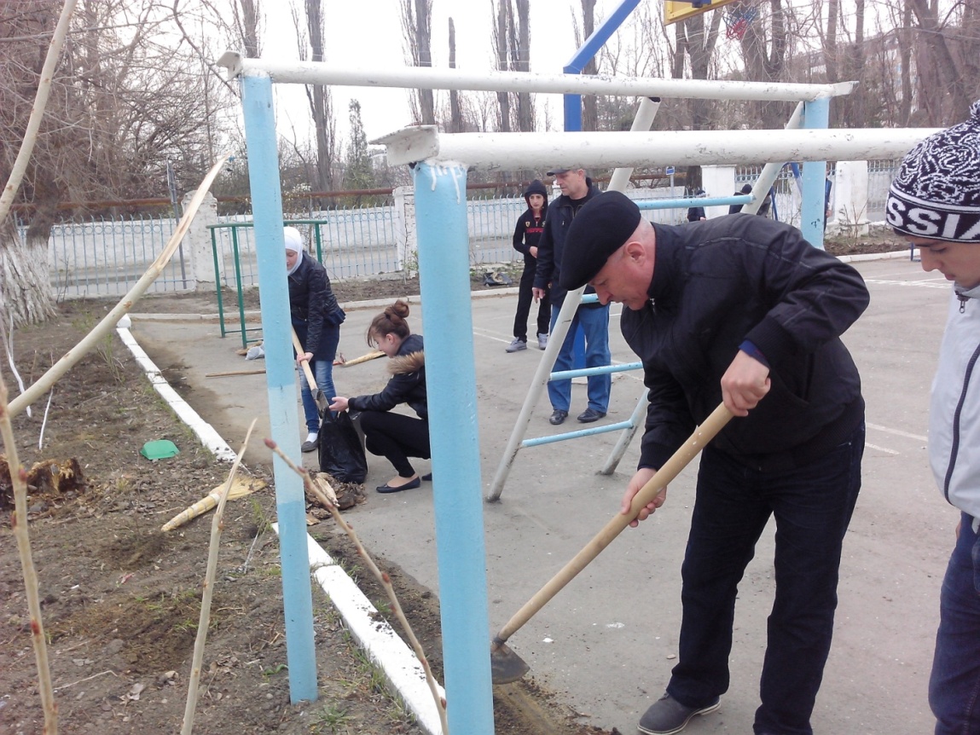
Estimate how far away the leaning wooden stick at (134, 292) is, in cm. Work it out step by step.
Opposite edges: (229, 158), (10, 413)
Actual size ≈ 32.9 cm
Size in pixels = √((229 - 10)² + (413 - 158)²) = 336 px
Focal length ≈ 810 px
Distance from the camera = focal length · actual size / size in pixels = 810 · 32.9 / 336 = 79.3 cm
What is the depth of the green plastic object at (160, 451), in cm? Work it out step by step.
Opposite edges: (140, 453), (176, 446)
Actual size ≈ 23.4 cm
Size in pixels = √((176 - 140)² + (453 - 446)²) = 37 px
Distance from the camera = focal length · actual size / size in pixels = 810 · 23.4 / 37 = 512.3 cm
